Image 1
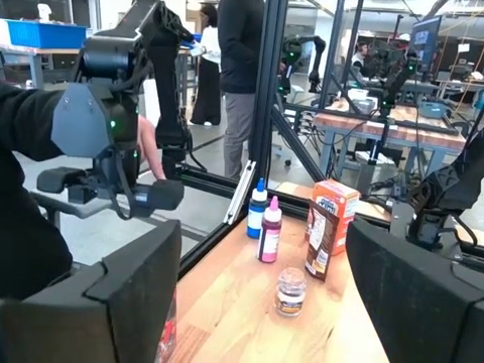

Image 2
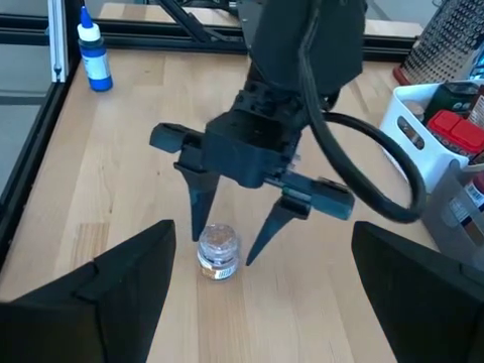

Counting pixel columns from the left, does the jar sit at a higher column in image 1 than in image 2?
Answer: Yes.
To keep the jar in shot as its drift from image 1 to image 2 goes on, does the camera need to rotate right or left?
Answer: Left.
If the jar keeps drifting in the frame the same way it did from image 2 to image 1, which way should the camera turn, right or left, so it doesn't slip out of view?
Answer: Right.
